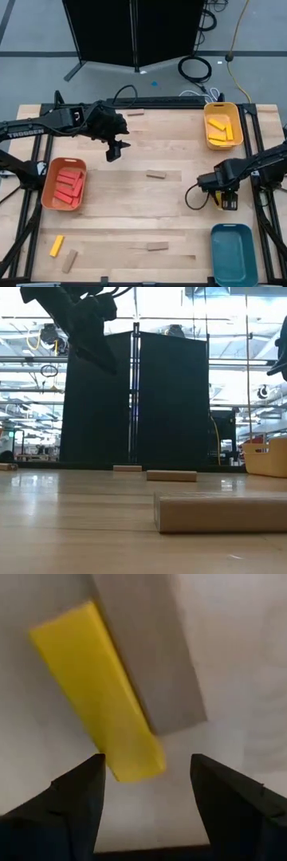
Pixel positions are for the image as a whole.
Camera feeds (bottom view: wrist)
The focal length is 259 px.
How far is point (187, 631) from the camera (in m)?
0.09
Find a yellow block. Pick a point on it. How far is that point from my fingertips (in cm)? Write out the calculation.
Where the fingertips would meet: pixel (151, 763), depth ~ 10.9 cm
Yellow block: pixel (97, 688), depth ~ 8.7 cm
Ahead = object depth - fingertip depth = 8.7 - 10.9 = -2.2 cm
Right of the fingertips ~ -2.0 cm
Down from the fingertips ~ -2.9 cm
Straight-line distance = sqrt(ahead**2 + right**2 + down**2) = sqrt((-2.2)**2 + (-2.0)**2 + (-2.9)**2) = 4.2 cm
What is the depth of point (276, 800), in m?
0.07
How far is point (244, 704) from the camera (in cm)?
11.0
